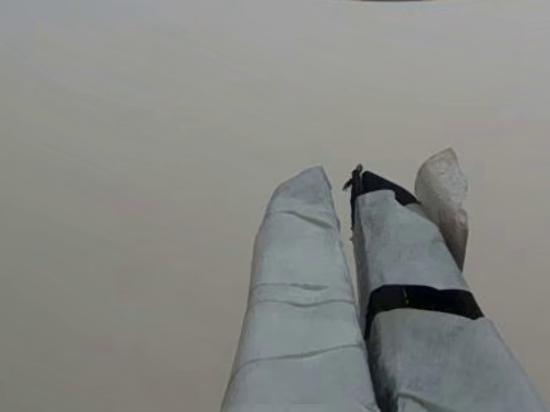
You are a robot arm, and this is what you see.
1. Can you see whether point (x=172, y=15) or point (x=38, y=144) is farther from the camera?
Point (x=172, y=15).
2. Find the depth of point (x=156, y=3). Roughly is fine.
437 millimetres.
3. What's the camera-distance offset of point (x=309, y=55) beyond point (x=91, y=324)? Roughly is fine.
102 millimetres.
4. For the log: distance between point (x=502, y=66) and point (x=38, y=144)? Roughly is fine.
222 millimetres.
